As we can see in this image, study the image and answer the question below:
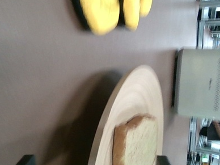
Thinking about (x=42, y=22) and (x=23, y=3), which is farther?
(x=42, y=22)

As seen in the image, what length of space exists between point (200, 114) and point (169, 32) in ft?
0.997

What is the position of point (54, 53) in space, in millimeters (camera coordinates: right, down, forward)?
(-52, -27, 207)

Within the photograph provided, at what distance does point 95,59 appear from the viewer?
275mm

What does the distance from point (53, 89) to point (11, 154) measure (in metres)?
0.067

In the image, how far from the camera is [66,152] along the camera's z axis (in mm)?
232

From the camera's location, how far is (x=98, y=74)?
28.7 cm

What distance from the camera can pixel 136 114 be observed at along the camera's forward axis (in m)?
0.348

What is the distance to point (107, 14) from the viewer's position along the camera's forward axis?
25.6 cm

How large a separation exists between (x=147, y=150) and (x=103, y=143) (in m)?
0.165

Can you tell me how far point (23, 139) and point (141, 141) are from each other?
20.9cm

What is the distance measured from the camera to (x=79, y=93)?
24.9 cm

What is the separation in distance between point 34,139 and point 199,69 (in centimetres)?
67.1

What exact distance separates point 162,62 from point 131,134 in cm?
36.0

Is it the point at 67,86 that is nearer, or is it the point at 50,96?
the point at 50,96

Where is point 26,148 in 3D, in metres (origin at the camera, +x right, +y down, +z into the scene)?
(-0.070, 0.055, 0.183)

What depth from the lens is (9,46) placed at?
0.162m

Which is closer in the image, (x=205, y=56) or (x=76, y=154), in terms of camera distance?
(x=76, y=154)

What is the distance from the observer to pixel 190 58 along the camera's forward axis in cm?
75.8

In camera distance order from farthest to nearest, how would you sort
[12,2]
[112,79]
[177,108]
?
[177,108] > [112,79] > [12,2]

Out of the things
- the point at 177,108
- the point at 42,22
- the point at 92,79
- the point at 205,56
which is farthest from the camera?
the point at 177,108

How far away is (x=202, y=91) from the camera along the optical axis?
74.2 centimetres

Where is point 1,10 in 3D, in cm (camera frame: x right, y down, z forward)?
(-7.6, -5.0, 15.4)
